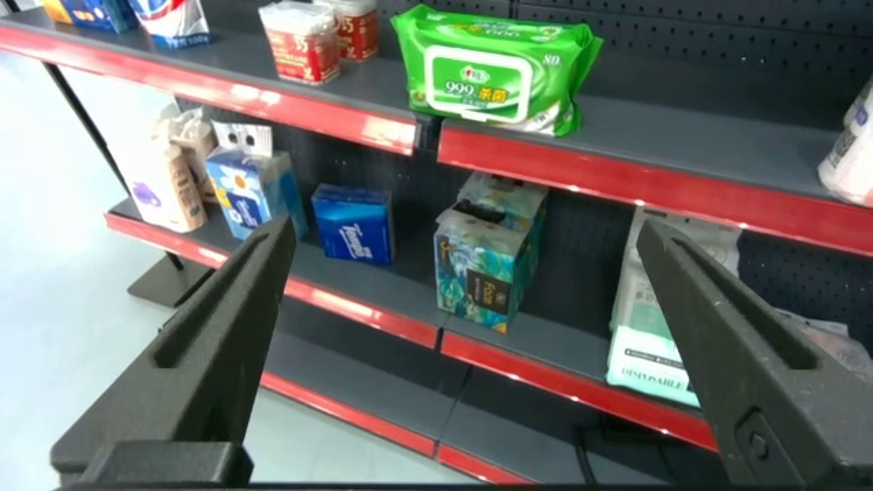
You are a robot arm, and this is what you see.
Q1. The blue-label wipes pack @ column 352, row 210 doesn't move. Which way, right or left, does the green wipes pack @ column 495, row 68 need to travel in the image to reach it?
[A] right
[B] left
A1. B

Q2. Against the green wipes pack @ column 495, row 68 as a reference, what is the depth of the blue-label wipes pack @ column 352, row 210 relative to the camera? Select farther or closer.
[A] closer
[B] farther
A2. B

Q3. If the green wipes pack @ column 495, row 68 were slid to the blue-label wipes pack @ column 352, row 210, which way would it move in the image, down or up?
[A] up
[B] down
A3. B

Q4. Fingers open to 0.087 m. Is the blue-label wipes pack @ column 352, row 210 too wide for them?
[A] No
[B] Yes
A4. B

